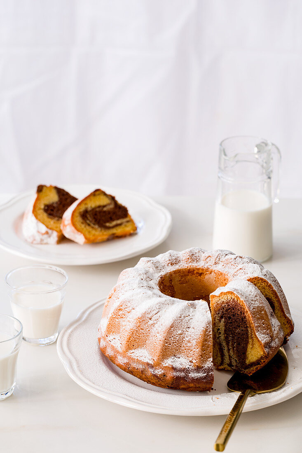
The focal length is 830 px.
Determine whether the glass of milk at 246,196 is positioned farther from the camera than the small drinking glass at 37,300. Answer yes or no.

yes

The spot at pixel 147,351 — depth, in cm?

around 88.4 cm

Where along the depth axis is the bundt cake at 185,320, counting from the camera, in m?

around 0.879 m

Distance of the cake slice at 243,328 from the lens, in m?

around 0.896 m

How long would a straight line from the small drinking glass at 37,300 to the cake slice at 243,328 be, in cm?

around 25.5 cm

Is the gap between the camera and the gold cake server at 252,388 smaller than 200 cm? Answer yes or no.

yes

